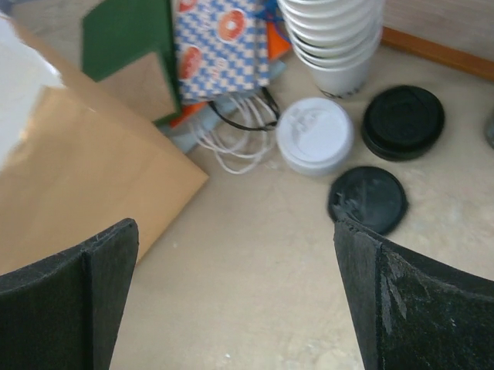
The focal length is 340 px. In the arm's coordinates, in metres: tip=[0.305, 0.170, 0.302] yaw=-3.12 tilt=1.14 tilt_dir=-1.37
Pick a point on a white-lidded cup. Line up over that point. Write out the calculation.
White-lidded cup: pixel (315, 135)
Going straight down, the gripper lands at: (321, 247)
Error right in the picture ~ 0.006 m
Error up in the picture ~ 0.129 m
Picture right, in the arm's axes = (cos(yaw), sin(yaw)) = (cos(-3.12), sin(-3.12)) = (-1.000, -0.022)
Picture up, in the arm's axes = (-sin(yaw), cos(yaw)) = (0.022, -1.000)
Move = error right * picture right + error up * picture up = 0.006 * (-1.000, -0.022) + 0.129 * (0.022, -1.000) = (-0.003, -0.129) m
Goal = tip + move = (0.305, 0.170) + (-0.003, -0.129) = (0.302, 0.041) m
Length of the move = sqrt((-0.003)**2 + (-0.129)**2) = 0.129 m
Lined up before moving (within 0.02 m)? 0.129 >= 0.02, so no
